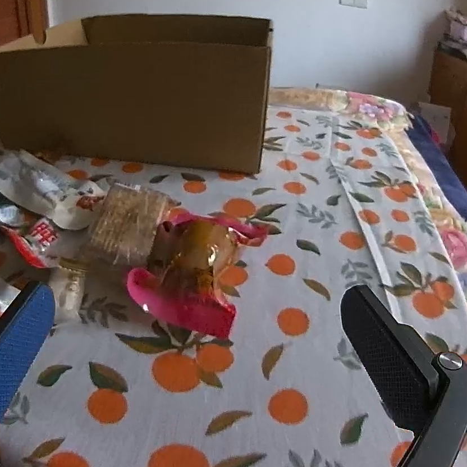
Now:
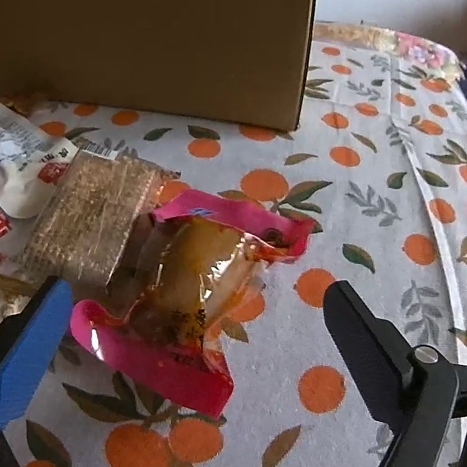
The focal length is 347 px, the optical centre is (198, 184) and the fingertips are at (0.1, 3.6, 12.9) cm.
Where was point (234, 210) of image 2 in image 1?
[221, 221]
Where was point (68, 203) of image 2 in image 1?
[113, 215]
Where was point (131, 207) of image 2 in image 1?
[155, 218]
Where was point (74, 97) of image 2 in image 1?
[88, 152]
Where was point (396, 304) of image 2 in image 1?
[338, 273]
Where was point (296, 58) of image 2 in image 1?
[256, 124]
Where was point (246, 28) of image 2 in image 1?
[222, 103]
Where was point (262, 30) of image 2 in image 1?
[233, 104]
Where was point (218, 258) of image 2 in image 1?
[218, 239]
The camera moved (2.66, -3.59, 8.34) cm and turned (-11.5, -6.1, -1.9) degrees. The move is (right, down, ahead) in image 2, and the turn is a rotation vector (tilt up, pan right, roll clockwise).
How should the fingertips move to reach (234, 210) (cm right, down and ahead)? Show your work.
Same point in image 1: (221, 221)
Lens distortion: small
With the camera's turn undone = (221, 221) rotated by (11.5, 6.1, 1.9) degrees = (258, 152)
Parallax in y = 152 - 210 = -58 px
Pixels from centre = 152 - 184 = -32 px
Depth = (focal length · move down - pixels from centre · move ahead) / parallax = (347 · (-3.59) - (-32) · 8.34) / (-58) = (-1245.73 - (-266.88)) / (-58) = -978.85 / (-58) = 16.9 cm
Right of the camera = (x - centre x) · depth / focal length = (234 - 198) · 16.9 / 347 = 1.8 cm
Down from the camera = (y - centre y) · depth / focal length = (210 - 184) · 16.9 / 347 = 1.3 cm
Offset = (right, down, depth) - fingertips = (1.8, 1.3, 16.9) - (0.1, 3.6, 12.9) = (1.7, -2.3, 4.0) cm
Between the fingers? no
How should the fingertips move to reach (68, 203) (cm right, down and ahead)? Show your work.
Same point in image 1: (113, 215)
Lens distortion: small
With the camera's turn undone = (113, 215) rotated by (11.5, 6.1, 1.9) degrees = (151, 143)
Parallax in x = 151 - 68 = 83 px
Pixels from centre = 151 - 198 = -47 px
Depth = (focal length · move right - pixels from centre · move ahead) / parallax = (347 · 2.66 - (-47) · 8.34) / 83 = (923.02 - (-391.98)) / 83 = 1315 / 83 = 15.8 cm
Right of the camera ≈ -6.3 cm
Down from the camera ≈ 0.9 cm
Offset = (right, down, depth) - fingertips = (-6.3, 0.9, 15.8) - (0.1, 3.6, 12.9) = (-6.4, -2.7, 2.9) cm
Between the fingers? no
